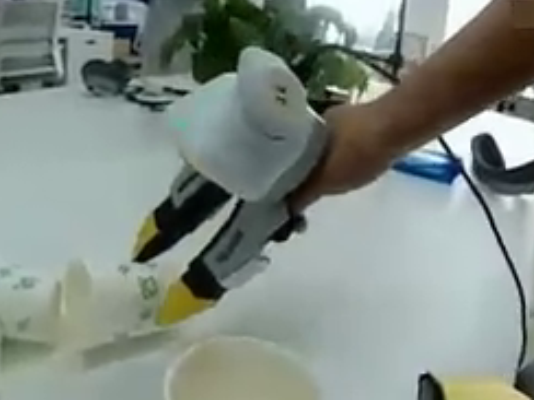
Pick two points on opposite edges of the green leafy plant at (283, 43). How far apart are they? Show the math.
Real size ≈ 33.6 cm
Edges: (180, 26), (350, 55)
Apparent size = √((350 - 180)² + (55 - 26)²) = 172 px
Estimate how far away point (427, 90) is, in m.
0.268
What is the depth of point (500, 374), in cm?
31.7
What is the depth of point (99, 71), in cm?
116.5
